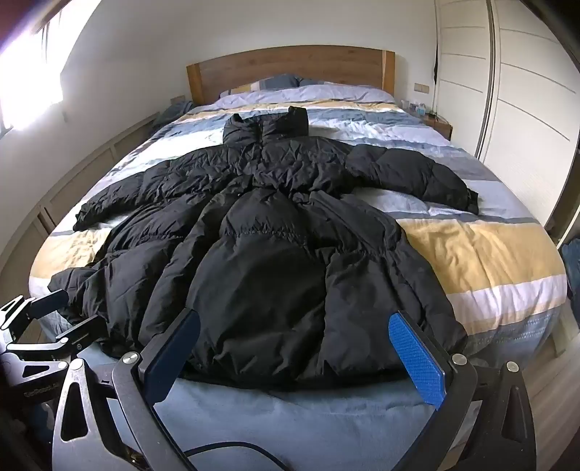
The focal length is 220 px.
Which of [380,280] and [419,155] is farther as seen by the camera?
[419,155]

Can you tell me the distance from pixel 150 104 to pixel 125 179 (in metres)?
1.688

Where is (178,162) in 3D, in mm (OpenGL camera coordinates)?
(-343, 245, -564)

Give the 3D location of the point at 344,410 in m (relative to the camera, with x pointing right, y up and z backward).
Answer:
(0.048, -0.159, -0.166)

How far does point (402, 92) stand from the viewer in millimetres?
1538

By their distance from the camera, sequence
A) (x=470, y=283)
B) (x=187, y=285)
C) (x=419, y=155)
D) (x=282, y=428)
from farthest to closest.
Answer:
(x=419, y=155)
(x=470, y=283)
(x=187, y=285)
(x=282, y=428)

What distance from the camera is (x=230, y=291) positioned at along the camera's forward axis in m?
0.216

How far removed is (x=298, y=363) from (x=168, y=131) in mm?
1480

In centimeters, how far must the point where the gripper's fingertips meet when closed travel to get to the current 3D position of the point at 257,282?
10.7

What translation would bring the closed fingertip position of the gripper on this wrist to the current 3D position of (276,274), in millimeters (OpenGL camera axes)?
(-21, 4, -112)

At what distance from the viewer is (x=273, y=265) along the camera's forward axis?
0.248 m

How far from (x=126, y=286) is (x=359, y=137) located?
0.790m

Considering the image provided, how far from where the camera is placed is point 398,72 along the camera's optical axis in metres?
1.397

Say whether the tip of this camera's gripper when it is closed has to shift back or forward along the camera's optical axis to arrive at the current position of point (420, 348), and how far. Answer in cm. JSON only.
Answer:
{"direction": "back", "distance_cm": 5.5}

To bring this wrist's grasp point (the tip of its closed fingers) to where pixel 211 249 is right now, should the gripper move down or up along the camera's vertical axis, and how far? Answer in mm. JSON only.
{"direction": "up", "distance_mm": 32}

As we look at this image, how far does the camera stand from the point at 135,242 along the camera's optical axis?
1.069 feet

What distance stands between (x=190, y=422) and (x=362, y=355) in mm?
197

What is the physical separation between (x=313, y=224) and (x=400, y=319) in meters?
0.234

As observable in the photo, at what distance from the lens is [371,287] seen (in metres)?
0.233

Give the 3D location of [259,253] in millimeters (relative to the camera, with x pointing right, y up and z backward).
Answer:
(-40, -9, -254)

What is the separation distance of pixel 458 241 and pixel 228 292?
40.7 centimetres

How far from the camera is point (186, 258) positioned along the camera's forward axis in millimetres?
252

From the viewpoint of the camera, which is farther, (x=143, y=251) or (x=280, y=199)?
(x=280, y=199)

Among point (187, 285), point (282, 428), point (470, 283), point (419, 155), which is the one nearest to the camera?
point (282, 428)

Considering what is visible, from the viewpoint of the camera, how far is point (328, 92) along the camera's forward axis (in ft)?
4.347

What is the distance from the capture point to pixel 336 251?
0.294m
